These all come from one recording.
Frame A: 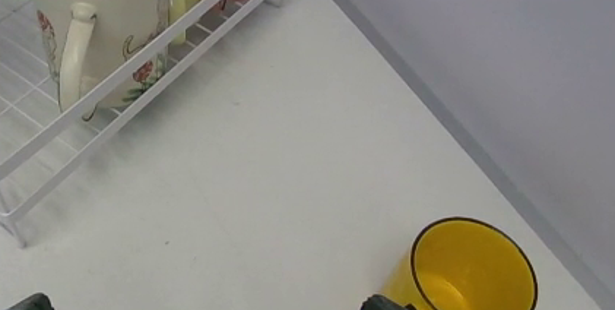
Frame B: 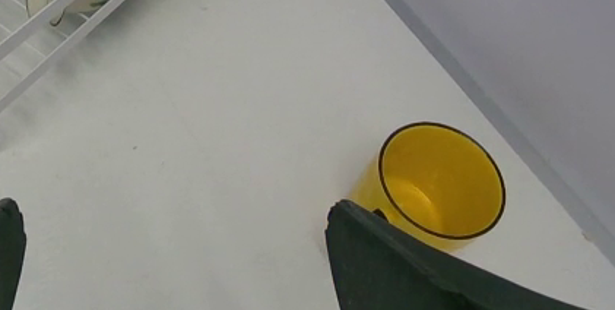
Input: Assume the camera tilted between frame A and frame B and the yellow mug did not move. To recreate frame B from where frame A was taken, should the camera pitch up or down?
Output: down
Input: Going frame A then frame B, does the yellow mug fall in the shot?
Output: no
